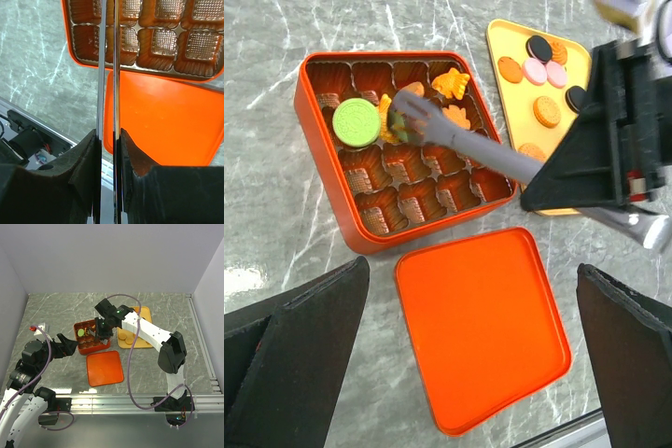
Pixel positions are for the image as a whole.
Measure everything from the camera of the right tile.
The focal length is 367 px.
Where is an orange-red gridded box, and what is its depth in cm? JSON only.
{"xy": [314, 140], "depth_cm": 33.6}
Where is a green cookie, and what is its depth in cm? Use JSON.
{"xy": [358, 122], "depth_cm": 33.3}
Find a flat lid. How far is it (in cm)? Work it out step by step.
Pixel: (482, 327)
Opposite edges: (460, 239), (507, 406)
Span in pixels = √((507 − 460)² + (406 − 239)²) = 173 px
Actual span ≈ 18.8 cm
Depth = focal length × actual span / span in pixels = 367 × 18.8 / 173 = 39.9 cm
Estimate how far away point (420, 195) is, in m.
0.384
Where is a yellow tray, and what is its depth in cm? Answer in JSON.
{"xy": [501, 42], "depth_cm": 54.4}
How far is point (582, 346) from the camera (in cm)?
47.1
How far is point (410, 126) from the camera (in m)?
0.347
